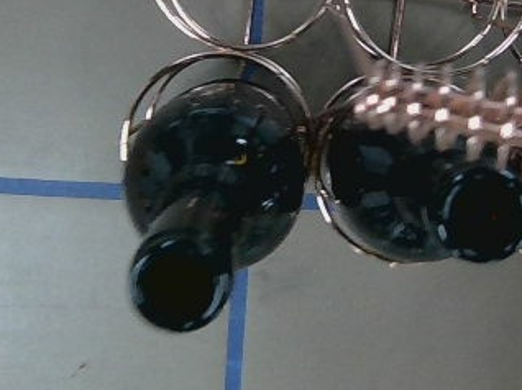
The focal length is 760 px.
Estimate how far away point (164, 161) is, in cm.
28.2
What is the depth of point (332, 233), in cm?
45.6
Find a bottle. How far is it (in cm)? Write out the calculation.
Position in the image: (217, 161)
Edges: (127, 204), (301, 204)
Apparent span = 301 - 127 = 174 px
True span ≈ 6.6 cm
Distance from the camera = focal length * true span / apparent span = 760 * 6.6 / 174 = 28.8 cm
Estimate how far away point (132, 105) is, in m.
0.443
